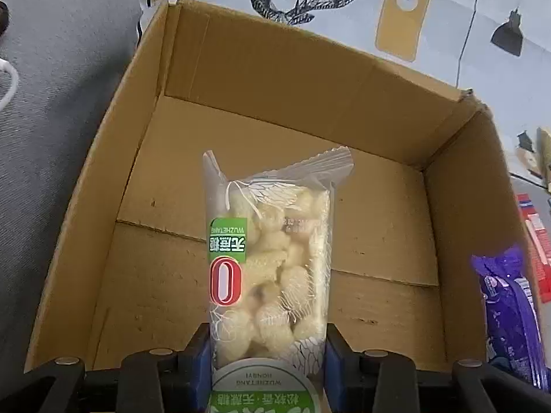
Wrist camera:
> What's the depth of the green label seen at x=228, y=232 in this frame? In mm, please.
130 mm
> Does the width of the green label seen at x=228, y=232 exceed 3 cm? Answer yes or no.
No
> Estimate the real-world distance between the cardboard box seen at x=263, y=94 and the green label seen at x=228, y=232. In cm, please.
24.9 cm
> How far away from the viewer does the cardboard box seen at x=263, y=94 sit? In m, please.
0.352 m
